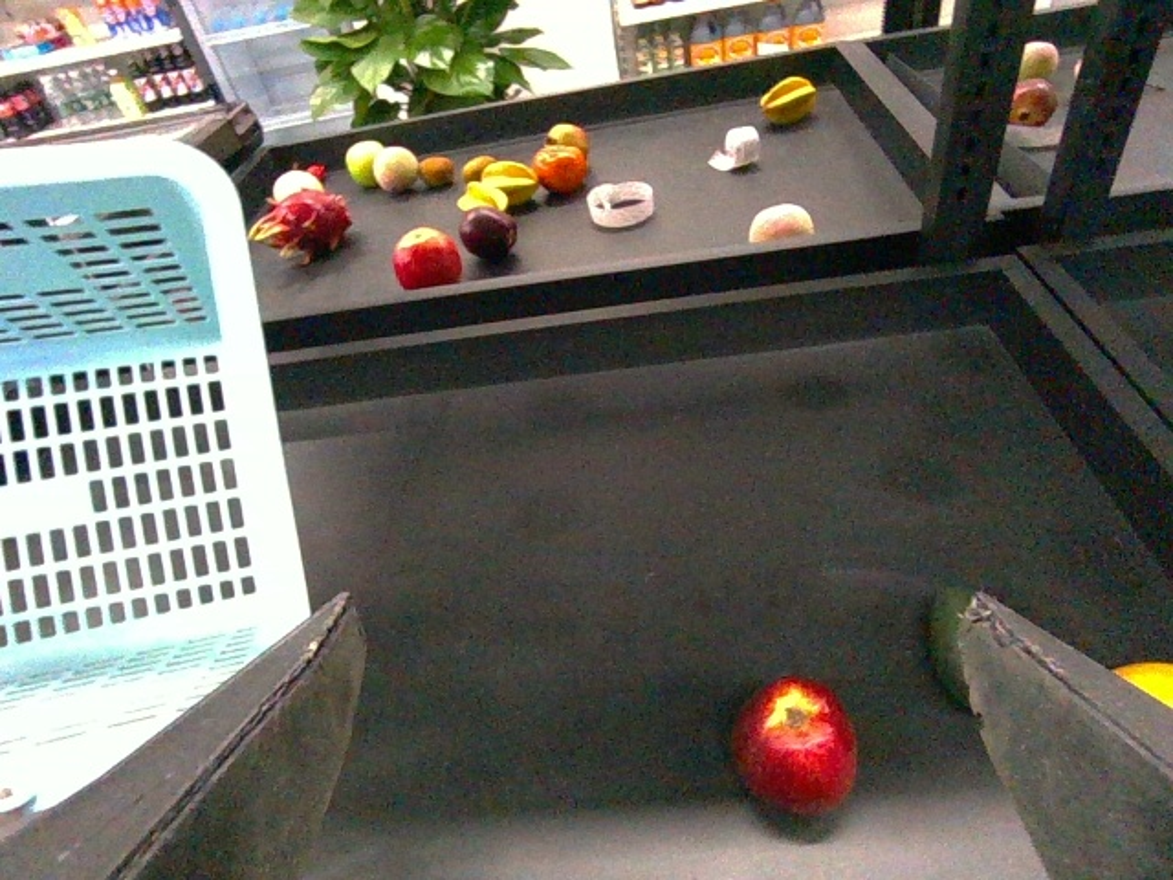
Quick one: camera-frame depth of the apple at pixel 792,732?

Approx. 43.1 centimetres

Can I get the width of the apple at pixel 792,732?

Approx. 7.3 centimetres

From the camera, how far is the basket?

Approx. 47.9 centimetres

